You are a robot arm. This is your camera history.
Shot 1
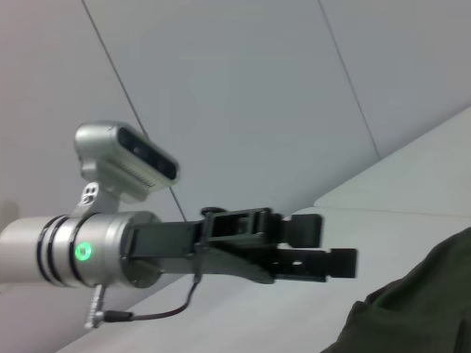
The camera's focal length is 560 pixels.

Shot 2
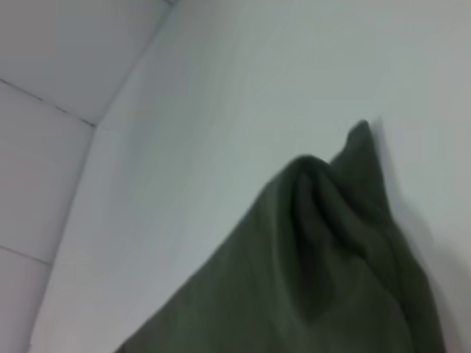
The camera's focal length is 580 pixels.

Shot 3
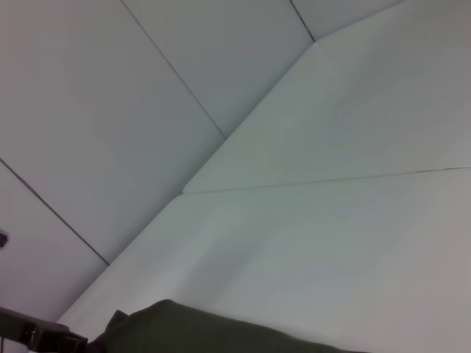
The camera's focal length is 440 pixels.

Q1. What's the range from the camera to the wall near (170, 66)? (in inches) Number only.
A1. 38

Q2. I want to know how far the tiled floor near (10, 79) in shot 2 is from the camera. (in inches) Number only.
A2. 52

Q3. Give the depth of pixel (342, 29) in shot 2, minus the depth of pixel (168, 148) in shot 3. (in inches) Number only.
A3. -20

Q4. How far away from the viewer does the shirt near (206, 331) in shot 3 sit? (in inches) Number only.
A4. 19

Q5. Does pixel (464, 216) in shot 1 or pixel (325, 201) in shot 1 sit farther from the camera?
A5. pixel (325, 201) in shot 1

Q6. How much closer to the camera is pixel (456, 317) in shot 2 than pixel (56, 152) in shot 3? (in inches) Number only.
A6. 23

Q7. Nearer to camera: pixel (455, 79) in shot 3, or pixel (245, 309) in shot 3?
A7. pixel (245, 309) in shot 3

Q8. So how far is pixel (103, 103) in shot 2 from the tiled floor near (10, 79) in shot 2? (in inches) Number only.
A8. 8

